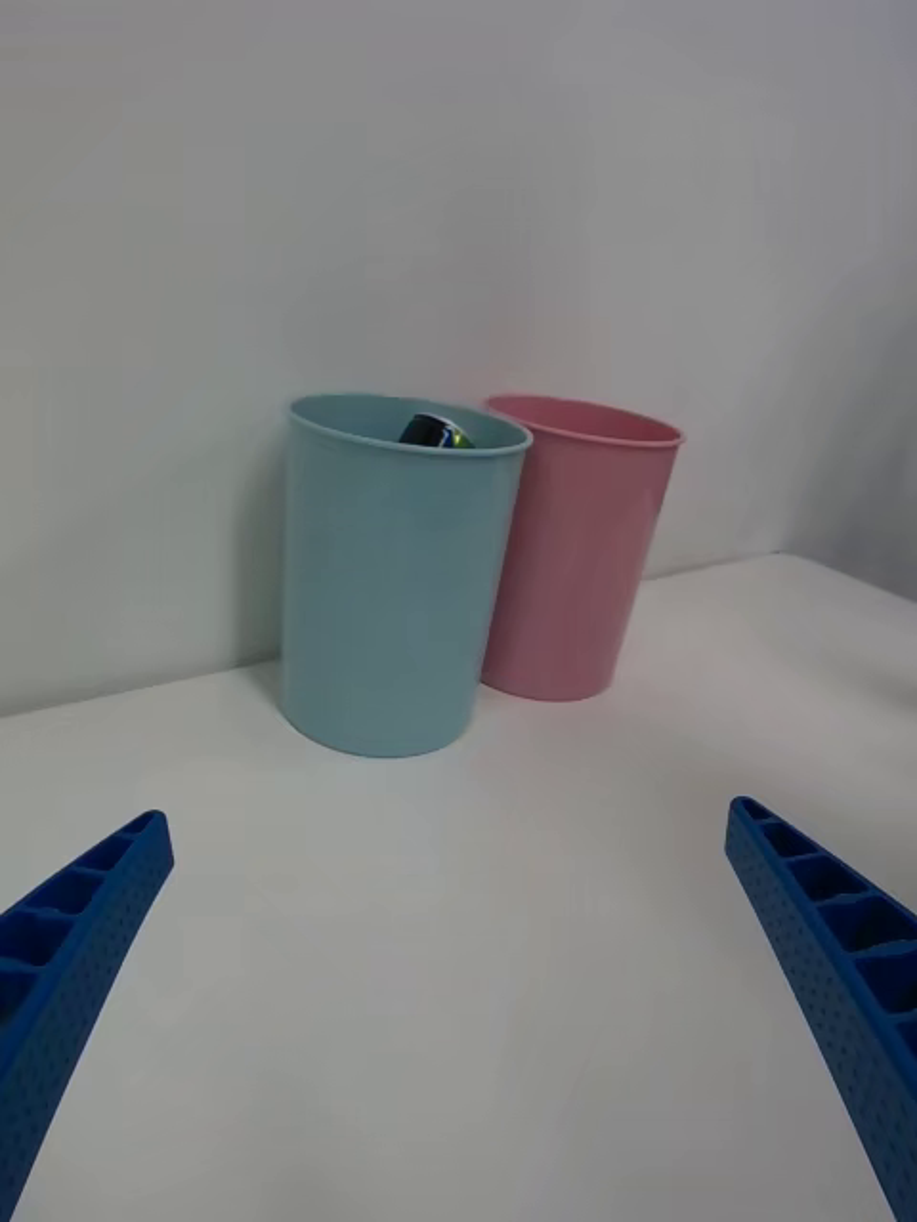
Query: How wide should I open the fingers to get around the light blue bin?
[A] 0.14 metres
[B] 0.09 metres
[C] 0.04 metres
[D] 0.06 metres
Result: [A]
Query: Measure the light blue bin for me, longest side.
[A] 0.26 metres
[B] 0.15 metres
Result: [A]
